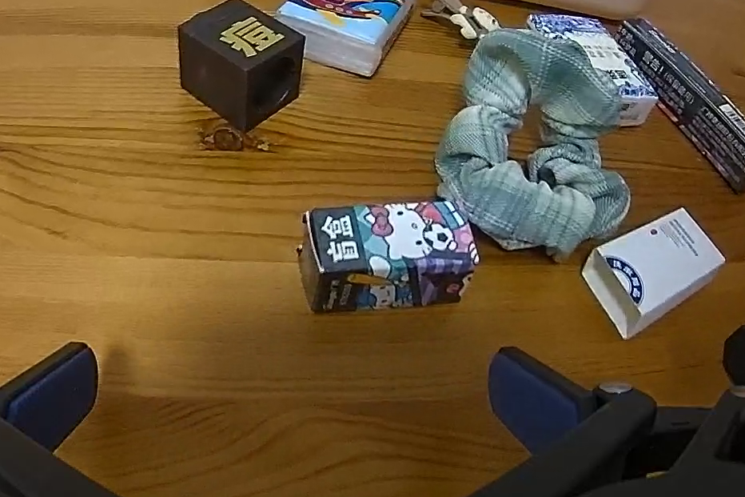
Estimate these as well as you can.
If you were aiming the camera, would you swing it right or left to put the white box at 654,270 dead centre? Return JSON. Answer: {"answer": "right"}
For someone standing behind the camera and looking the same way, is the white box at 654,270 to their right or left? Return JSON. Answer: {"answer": "right"}
